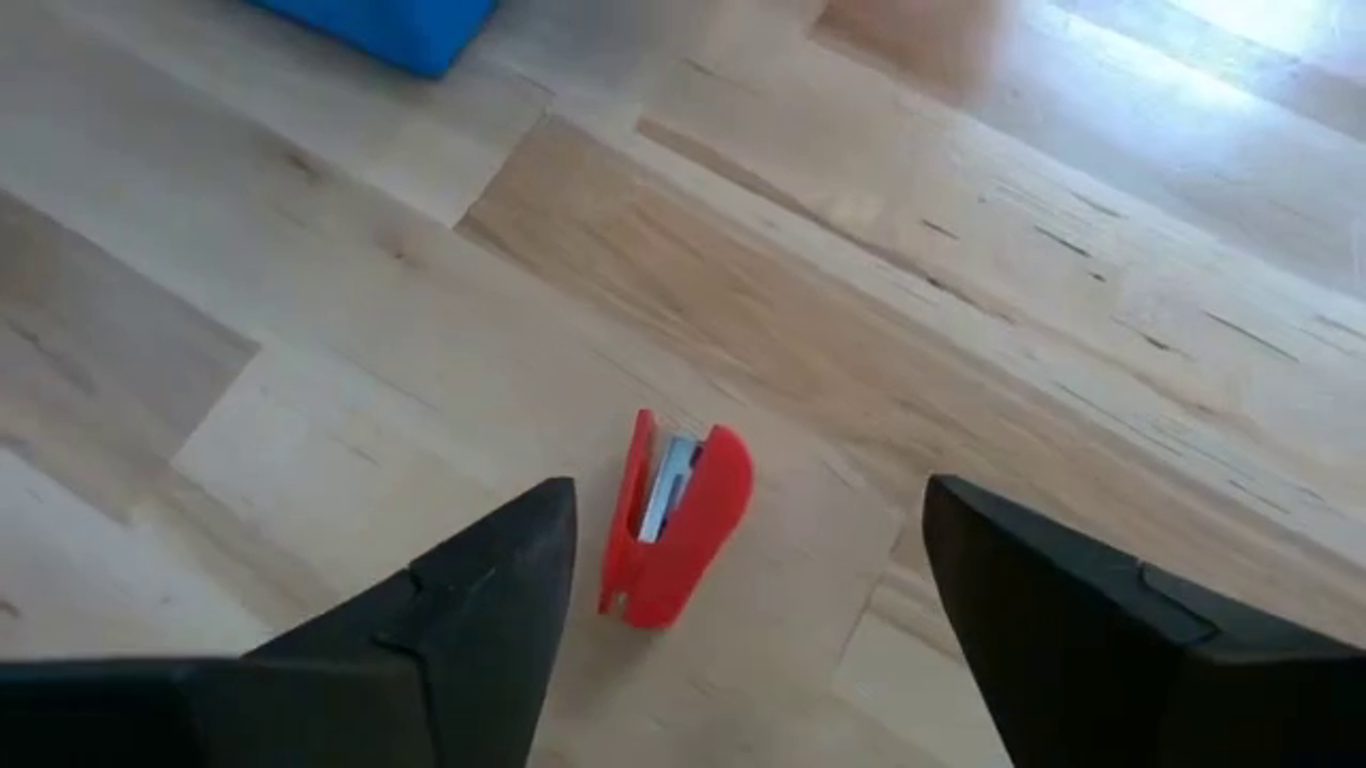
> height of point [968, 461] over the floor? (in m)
0.000
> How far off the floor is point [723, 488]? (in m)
0.015
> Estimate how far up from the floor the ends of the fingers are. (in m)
0.032
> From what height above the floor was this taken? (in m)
0.141
